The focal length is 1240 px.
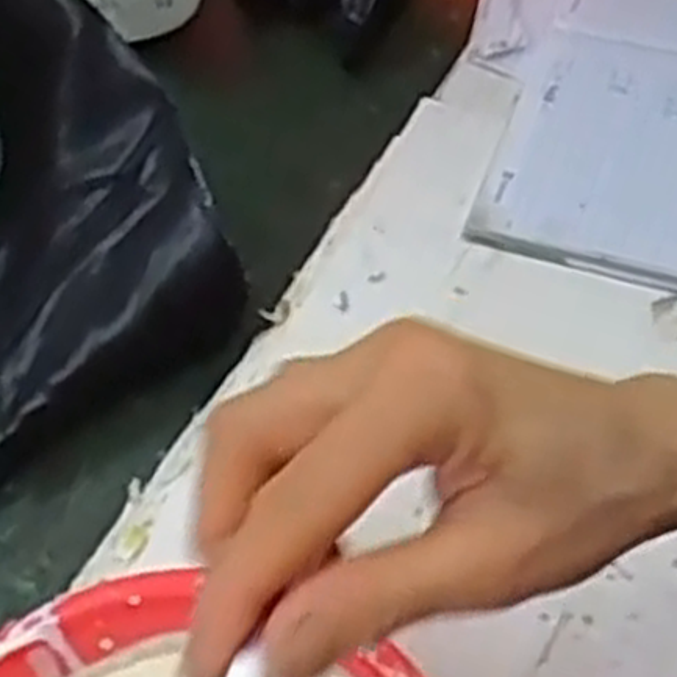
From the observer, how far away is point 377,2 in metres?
0.731

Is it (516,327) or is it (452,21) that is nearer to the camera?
(516,327)

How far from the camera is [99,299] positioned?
584 mm

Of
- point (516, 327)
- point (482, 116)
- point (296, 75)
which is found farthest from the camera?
point (296, 75)

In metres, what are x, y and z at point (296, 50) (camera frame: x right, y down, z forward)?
(-0.026, -0.175, 0.747)

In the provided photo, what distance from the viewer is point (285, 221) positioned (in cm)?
67.0

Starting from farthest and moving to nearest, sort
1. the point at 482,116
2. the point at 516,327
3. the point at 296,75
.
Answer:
the point at 296,75 > the point at 482,116 > the point at 516,327

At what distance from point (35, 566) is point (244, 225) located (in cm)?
20.6

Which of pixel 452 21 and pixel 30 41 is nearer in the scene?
pixel 30 41

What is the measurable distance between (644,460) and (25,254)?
375mm

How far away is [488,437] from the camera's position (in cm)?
30.5

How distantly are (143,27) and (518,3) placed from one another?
230 millimetres

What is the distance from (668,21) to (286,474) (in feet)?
1.545

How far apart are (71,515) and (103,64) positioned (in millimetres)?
220

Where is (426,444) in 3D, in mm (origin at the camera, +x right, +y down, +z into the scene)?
(21, 26, 304)

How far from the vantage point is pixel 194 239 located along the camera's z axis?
22.98 inches

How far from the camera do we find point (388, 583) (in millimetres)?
302

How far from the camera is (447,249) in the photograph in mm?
603

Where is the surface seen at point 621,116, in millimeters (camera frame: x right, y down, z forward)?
(148, -116, 636)

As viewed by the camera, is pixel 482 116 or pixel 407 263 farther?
pixel 482 116

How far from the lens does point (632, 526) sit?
317mm

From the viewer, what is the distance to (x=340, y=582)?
29.8cm

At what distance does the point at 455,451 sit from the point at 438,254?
0.305 metres
